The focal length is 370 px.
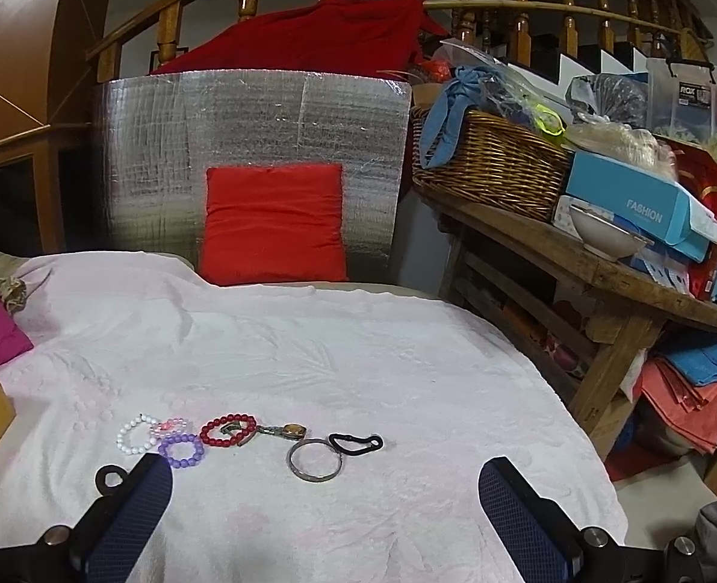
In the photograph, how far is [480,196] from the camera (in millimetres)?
822

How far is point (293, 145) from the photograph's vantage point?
1078 millimetres

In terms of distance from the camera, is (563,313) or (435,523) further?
(563,313)

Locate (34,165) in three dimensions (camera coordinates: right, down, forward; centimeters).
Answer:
(-89.0, -41.1, 70.6)

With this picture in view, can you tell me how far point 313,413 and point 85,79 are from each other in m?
1.285

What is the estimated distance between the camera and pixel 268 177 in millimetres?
1055

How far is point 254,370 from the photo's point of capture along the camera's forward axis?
53.5 cm

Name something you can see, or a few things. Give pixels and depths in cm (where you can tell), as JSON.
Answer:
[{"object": "red cushion", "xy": [274, 232], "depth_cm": 99.2}, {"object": "black ring", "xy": [110, 477]}, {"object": "red bracelet", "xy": [229, 432]}, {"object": "purple bracelet", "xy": [181, 450]}, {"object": "cluttered wooden bench", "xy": [611, 280], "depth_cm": 48.6}, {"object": "bangle", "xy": [315, 462]}]

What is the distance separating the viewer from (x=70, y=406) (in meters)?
0.390

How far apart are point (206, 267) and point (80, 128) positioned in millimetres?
658

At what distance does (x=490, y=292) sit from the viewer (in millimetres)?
1212

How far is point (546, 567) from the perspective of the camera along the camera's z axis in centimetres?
6.0

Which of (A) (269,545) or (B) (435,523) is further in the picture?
(B) (435,523)

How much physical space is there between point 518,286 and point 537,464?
25.84 inches

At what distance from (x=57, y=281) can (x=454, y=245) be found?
1.229m

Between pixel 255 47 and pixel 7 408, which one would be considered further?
pixel 255 47

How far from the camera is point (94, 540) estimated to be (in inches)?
2.00

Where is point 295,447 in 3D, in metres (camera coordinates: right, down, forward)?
(-0.072, 0.183, 0.404)
